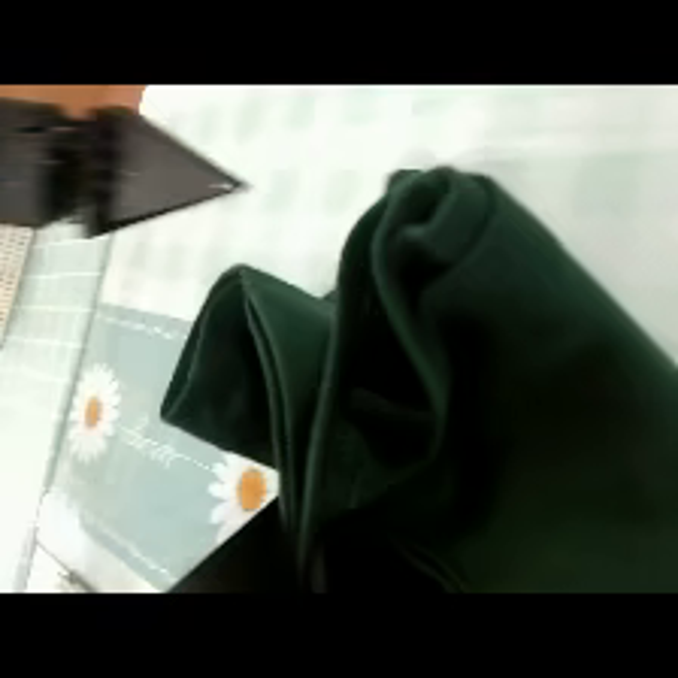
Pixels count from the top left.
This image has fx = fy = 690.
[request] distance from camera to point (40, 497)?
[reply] 888 millimetres
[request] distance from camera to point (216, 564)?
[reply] 140 millimetres
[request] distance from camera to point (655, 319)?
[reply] 391 millimetres
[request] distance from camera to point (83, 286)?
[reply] 912 millimetres
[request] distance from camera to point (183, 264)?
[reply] 748 millimetres
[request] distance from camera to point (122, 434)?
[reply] 778 millimetres
